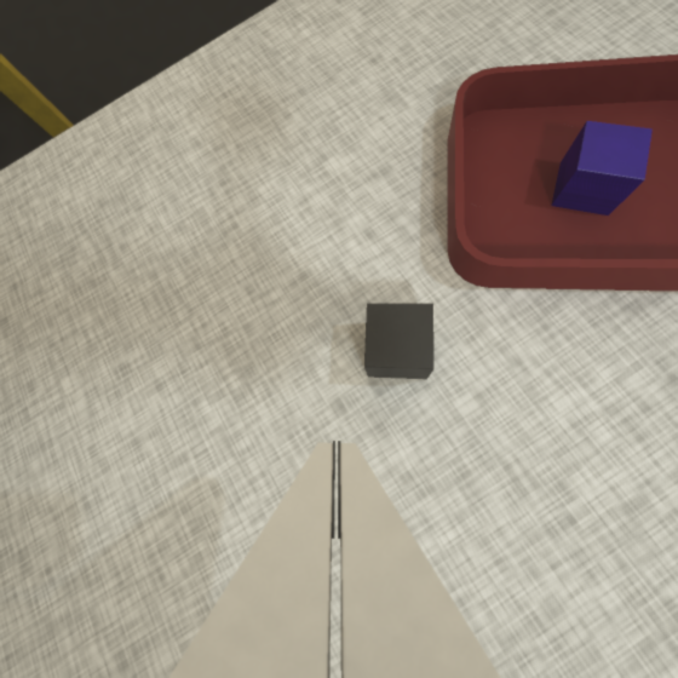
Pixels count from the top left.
<question>How far off is the tray @ x=524, y=168 from the block @ x=602, y=167?</question>
<answer>Approximately 5.8cm.</answer>
<question>What distance separates the block @ x=602, y=167 from the camera?</question>
<answer>Approximately 21.9cm.</answer>
<question>What's nearer the camera in this picture, the tray @ x=524, y=168 or point x=626, y=326?</question>
<answer>Point x=626, y=326.</answer>
<question>Point x=334, y=615 vs point x=176, y=153, which is nearer the lens?</question>
<answer>Point x=334, y=615.</answer>
<question>Depth to the cube @ x=398, y=340, please.</question>
<answer>Approximately 21.0cm.</answer>
<question>What's the length of the vector from point x=176, y=153 to point x=334, y=615?</question>
<answer>Approximately 37.9cm.</answer>
<question>what is distance of point x=98, y=436 to the camera</question>
<answer>Approximately 26.3cm.</answer>
